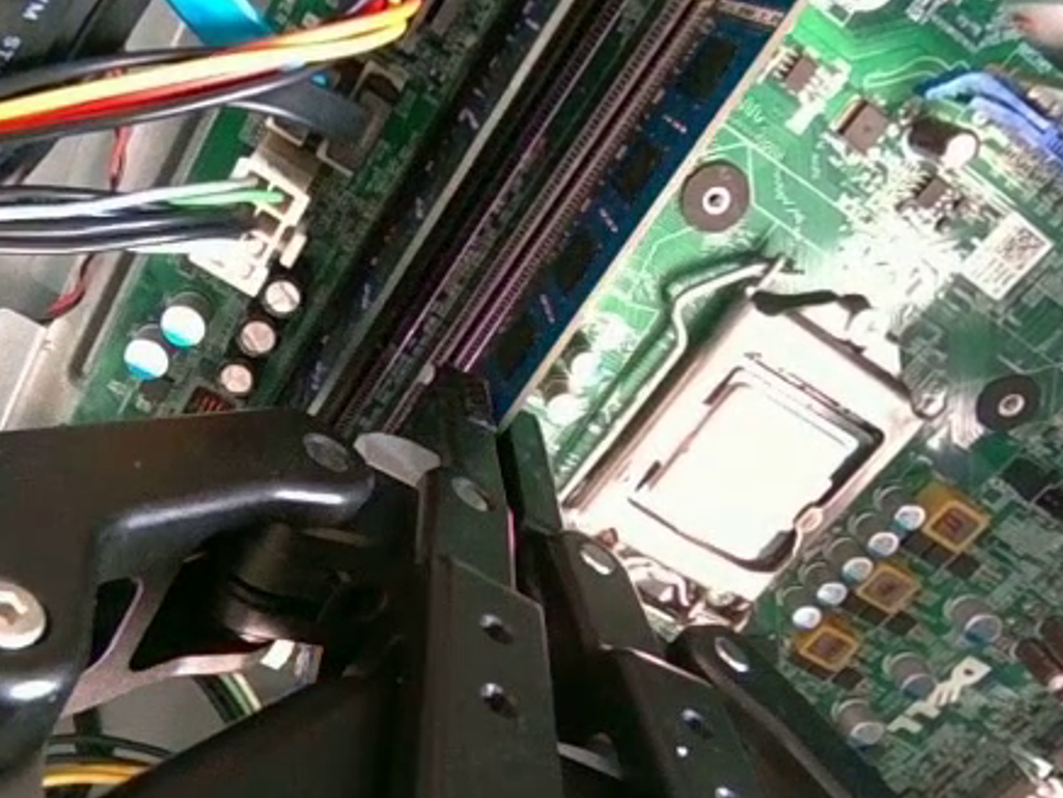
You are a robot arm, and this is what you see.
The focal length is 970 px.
Would turning the camera to the right make the processor socket drift toward the edge of the frame?

no

If someone blew on the motherboard located at 769,210 from the side facing away from the middle of the photo, which way would it drift in the image, right or left?

left

Which way should the processor socket be pushed to move it toward the middle of the photo, right or left?

left

In which direction, right or left, would the motherboard located at 769,210 travel across the frame if it were brought toward the middle?

left

